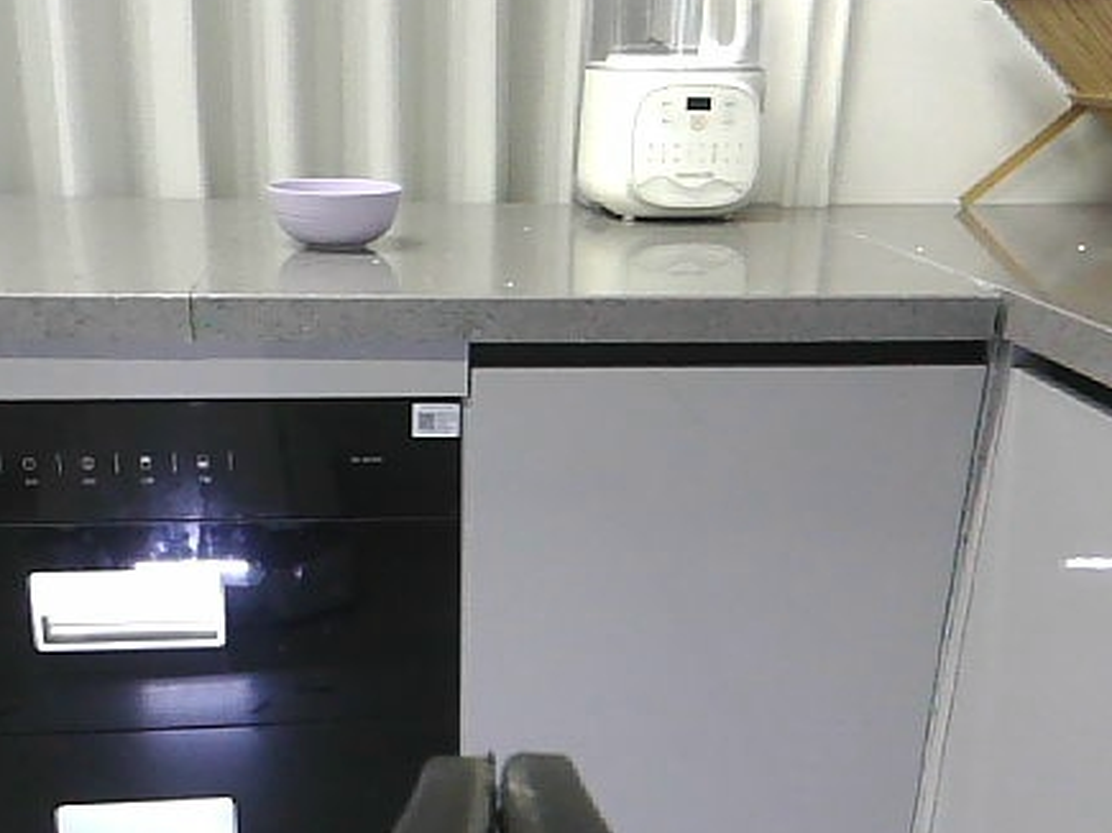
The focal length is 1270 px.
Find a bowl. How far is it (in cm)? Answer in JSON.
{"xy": [331, 213], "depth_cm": 121.0}
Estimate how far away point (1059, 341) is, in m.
1.01
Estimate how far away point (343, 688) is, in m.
1.16
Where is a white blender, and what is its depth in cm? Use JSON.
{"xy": [665, 42], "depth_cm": 150.7}
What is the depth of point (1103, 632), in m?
0.97
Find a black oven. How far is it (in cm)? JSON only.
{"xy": [75, 688], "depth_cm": 113.2}
